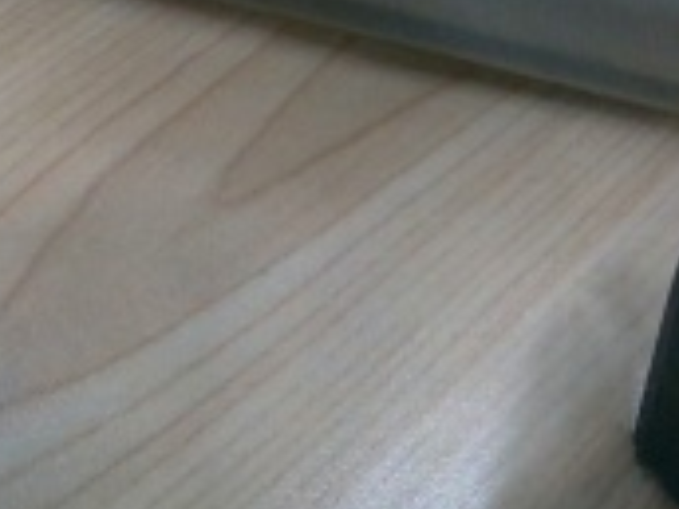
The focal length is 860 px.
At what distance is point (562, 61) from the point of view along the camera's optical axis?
0.120 m

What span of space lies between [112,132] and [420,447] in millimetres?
56

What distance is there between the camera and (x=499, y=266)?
0.382 ft

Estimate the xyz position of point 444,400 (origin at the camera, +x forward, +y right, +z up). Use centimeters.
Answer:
(10.7, 1.2, -1.7)

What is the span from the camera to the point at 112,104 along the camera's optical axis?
11.4cm

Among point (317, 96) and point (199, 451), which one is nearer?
point (199, 451)

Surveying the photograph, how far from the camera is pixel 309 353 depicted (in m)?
0.106

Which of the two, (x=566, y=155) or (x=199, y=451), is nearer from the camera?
(x=199, y=451)

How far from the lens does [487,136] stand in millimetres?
125

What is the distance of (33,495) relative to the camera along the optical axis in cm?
9.1

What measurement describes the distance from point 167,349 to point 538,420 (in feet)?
0.146

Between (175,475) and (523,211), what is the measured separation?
0.189 ft

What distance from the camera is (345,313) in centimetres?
10.9

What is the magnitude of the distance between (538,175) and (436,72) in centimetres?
2.0

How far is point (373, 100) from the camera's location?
12.3 cm

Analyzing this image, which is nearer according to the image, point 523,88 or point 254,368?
point 254,368

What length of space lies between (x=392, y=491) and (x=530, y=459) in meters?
0.017

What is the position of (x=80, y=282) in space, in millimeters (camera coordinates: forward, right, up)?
(102, -32, -3)

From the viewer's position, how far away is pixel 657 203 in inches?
4.94

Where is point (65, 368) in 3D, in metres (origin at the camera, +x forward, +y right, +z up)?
(0.098, -0.032, -0.014)
